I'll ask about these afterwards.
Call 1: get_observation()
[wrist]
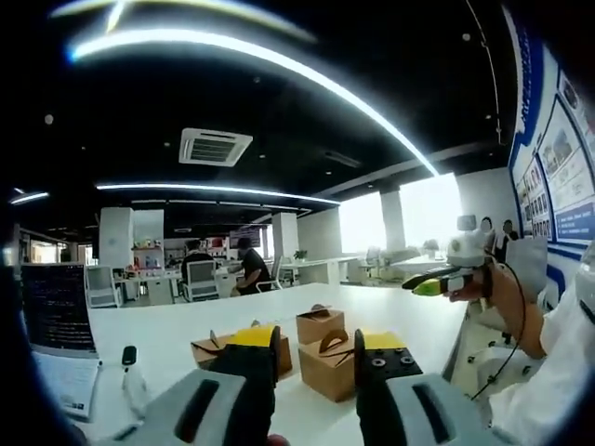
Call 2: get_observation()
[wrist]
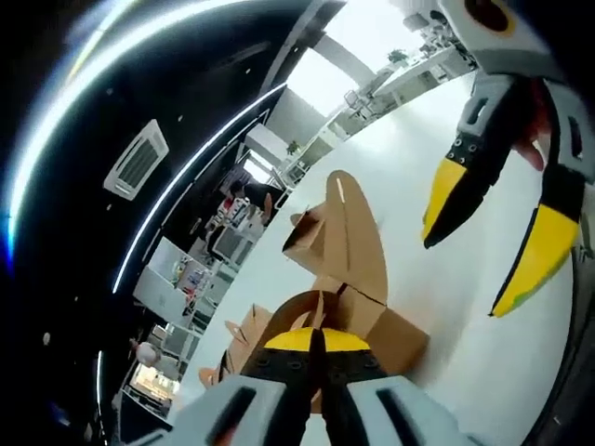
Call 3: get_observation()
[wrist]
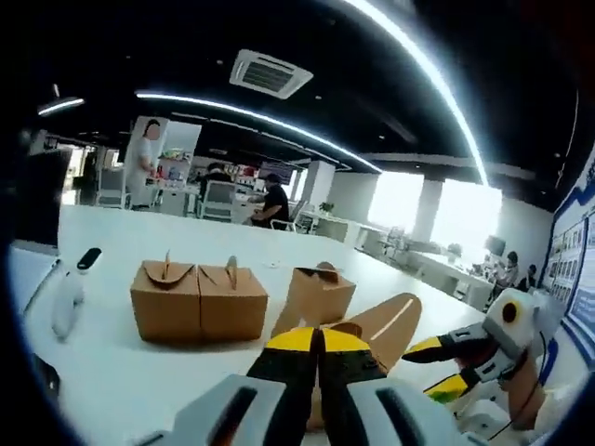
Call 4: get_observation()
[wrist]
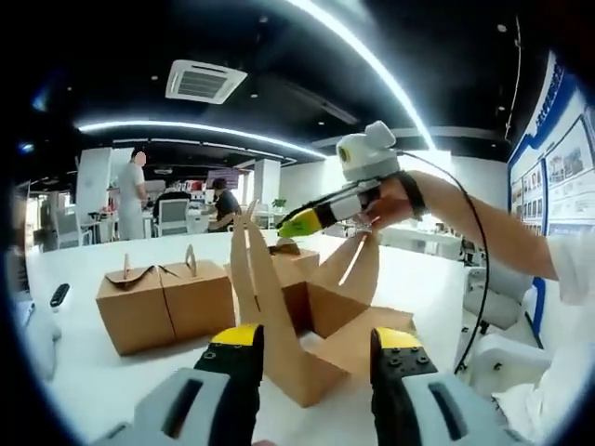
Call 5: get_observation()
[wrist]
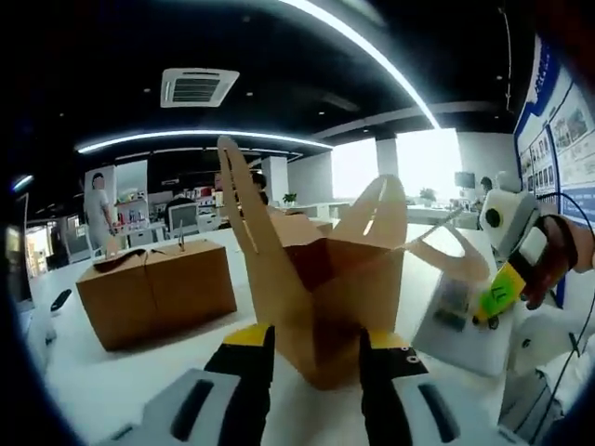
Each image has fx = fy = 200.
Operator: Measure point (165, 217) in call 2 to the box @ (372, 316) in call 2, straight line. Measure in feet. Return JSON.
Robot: {"value_ft": 16.6}
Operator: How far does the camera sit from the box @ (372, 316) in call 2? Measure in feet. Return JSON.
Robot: {"value_ft": 0.4}
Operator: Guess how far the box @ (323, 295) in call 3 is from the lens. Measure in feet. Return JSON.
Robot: {"value_ft": 1.1}
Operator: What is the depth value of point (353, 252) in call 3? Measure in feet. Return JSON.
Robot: {"value_ft": 3.7}
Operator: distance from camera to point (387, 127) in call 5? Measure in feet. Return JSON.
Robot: {"value_ft": 12.2}
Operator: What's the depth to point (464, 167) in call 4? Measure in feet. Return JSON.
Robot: {"value_ft": 10.2}
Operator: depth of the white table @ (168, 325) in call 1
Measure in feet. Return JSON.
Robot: {"value_ft": 1.9}
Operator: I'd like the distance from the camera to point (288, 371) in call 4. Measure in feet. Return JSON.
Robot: {"value_ft": 0.5}
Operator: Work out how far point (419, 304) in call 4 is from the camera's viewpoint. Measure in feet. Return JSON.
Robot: {"value_ft": 1.1}
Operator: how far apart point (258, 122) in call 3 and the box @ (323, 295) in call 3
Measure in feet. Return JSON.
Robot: {"value_ft": 14.6}
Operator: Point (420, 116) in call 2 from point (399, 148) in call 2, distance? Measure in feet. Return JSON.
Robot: {"value_ft": 0.6}
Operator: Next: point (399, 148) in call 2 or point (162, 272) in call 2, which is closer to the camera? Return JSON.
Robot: {"value": "point (399, 148) in call 2"}
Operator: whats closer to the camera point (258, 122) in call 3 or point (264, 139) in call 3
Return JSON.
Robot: {"value": "point (258, 122) in call 3"}
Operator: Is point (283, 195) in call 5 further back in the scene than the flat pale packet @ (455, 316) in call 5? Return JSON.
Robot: {"value": true}
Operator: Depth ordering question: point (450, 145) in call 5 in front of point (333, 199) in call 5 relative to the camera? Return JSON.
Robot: {"value": true}
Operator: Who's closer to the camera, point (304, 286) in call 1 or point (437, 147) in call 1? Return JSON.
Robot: {"value": "point (304, 286) in call 1"}
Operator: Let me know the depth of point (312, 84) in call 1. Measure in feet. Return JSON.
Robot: {"value_ft": 5.6}
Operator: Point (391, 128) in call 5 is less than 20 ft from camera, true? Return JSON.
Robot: {"value": true}
